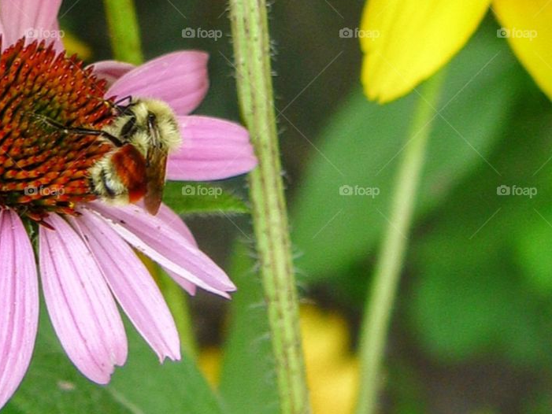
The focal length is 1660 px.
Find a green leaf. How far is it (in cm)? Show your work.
Location: (376, 152)
Edges: (295, 245), (513, 59)
Span in pixels = √((513 − 295)² + (245 − 59)²) = 287 px
Actual span ≈ 5.7 cm
Depth = focal length × actual span / span in pixels = 1660 × 5.7 / 287 = 33.0 cm
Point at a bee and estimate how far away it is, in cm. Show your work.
Location: (137, 153)
Edges: (120, 202), (155, 99)
Span in pixels = √((155 − 120)² + (202 − 99)²) = 109 px
Actual span ≈ 1.3 cm
Depth = focal length × actual span / span in pixels = 1660 × 1.3 / 109 = 19.8 cm
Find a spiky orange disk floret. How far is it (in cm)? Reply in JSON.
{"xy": [28, 127], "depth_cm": 20.5}
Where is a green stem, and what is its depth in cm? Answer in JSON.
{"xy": [130, 46], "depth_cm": 22.6}
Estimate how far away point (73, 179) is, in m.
0.205
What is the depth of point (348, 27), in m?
0.375
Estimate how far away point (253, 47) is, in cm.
20.1
